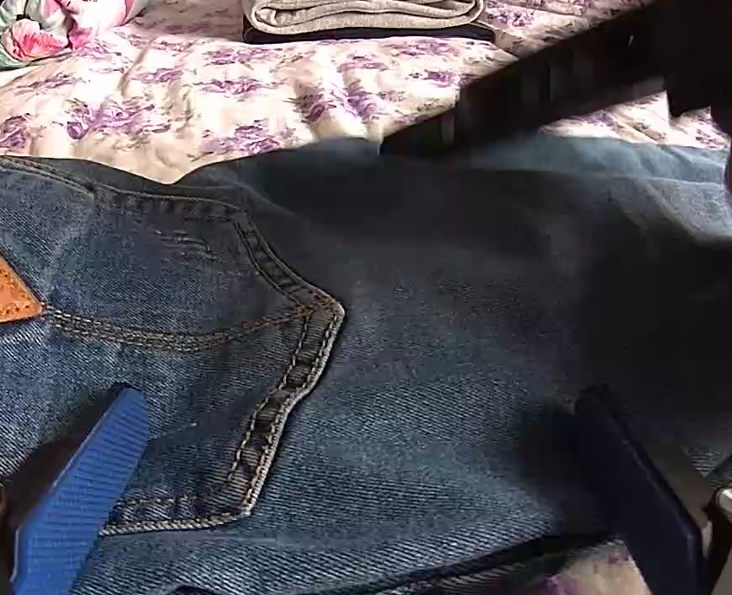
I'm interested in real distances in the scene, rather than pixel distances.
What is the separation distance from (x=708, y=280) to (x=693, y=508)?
0.303ft

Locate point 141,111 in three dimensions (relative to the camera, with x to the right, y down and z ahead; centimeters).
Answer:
(-14.4, -11.7, 29.4)

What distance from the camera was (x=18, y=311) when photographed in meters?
0.105

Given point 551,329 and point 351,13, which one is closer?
point 551,329

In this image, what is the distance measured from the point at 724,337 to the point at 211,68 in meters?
0.388

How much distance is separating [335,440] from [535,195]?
0.105 meters

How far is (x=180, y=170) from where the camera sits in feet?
0.760

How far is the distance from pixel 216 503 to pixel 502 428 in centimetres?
5.9

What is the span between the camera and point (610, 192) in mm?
160

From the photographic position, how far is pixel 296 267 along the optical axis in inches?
5.43

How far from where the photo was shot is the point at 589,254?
0.465 ft

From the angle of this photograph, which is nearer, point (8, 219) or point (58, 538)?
point (58, 538)

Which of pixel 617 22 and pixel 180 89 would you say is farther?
pixel 180 89

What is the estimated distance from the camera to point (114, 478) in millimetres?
88

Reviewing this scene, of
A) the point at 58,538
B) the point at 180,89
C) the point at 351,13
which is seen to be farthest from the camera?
the point at 351,13

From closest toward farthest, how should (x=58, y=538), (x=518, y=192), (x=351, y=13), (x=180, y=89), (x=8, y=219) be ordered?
(x=58, y=538)
(x=8, y=219)
(x=518, y=192)
(x=180, y=89)
(x=351, y=13)

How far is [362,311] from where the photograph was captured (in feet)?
0.408

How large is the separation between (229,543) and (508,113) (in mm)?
104

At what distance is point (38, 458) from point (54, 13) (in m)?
0.476

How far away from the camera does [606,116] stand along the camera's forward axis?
0.304 metres

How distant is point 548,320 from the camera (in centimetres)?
12.5

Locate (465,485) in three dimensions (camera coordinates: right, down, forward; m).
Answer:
(0.019, 0.036, 0.094)

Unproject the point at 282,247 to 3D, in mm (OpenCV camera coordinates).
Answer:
(-24, -14, 144)
